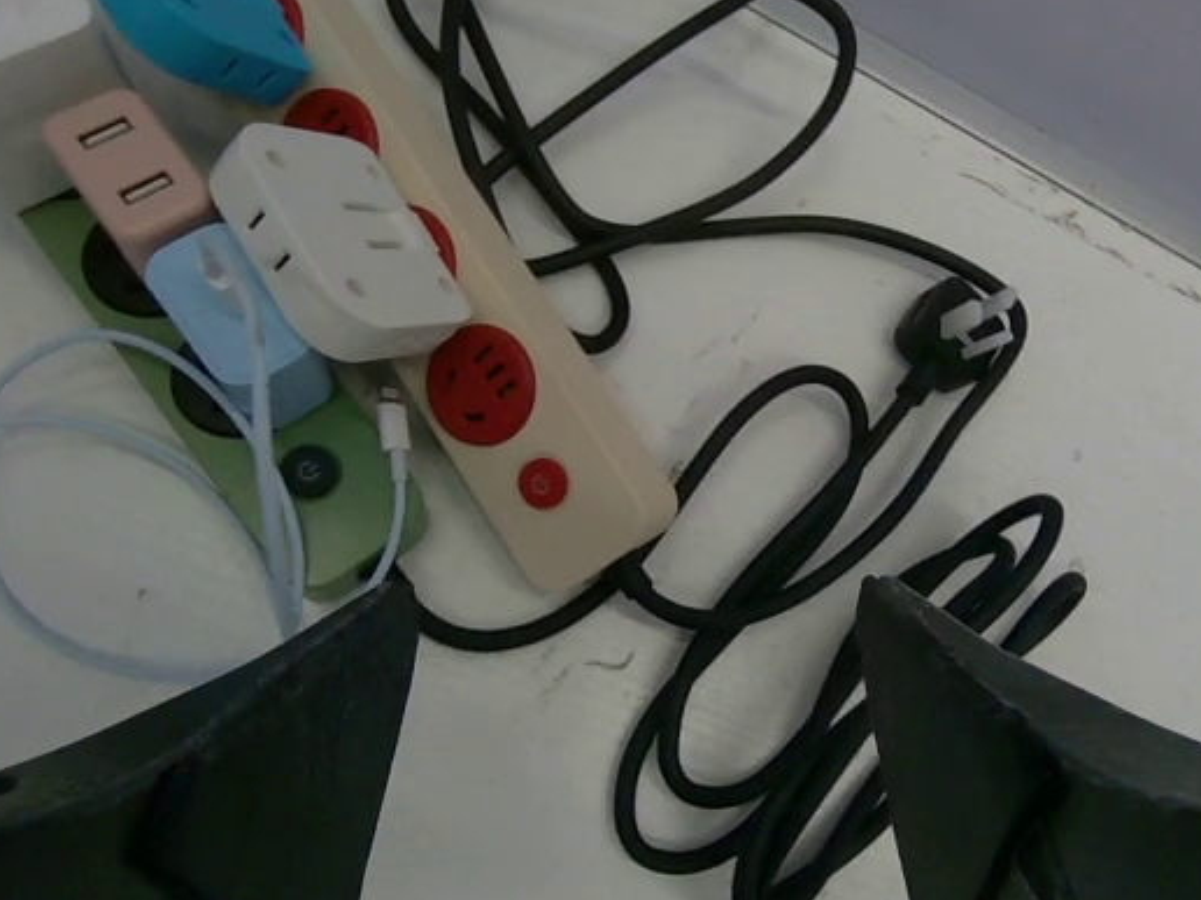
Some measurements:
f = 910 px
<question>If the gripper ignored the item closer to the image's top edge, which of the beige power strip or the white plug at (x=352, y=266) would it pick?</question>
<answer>the beige power strip</answer>
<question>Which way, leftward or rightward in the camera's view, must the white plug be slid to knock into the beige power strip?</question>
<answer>rightward</answer>
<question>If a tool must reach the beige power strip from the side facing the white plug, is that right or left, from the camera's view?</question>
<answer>left</answer>
